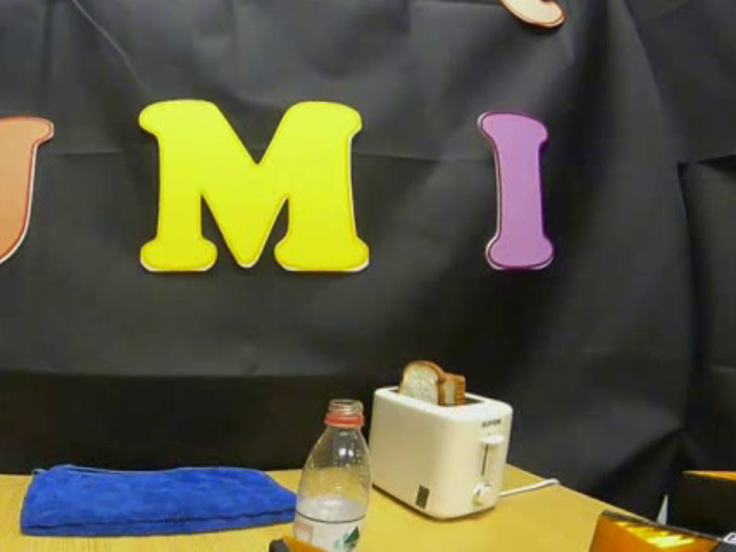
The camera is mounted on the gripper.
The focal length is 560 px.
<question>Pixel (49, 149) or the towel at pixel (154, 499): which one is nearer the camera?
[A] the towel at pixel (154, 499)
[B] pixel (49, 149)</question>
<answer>A</answer>
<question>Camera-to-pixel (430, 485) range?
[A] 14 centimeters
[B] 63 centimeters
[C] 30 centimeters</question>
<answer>B</answer>
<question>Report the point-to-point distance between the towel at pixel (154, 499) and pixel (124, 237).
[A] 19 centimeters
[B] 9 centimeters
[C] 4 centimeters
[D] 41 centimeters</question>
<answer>D</answer>
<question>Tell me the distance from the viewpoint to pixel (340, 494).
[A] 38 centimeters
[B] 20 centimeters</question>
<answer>A</answer>
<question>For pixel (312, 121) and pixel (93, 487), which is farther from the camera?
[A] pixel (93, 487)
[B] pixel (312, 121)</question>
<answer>B</answer>
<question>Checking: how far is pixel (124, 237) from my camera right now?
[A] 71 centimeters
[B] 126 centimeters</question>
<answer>A</answer>
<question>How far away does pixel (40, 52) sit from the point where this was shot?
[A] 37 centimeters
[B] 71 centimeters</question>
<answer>B</answer>
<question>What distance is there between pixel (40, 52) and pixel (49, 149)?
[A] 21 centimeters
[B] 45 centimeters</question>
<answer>A</answer>
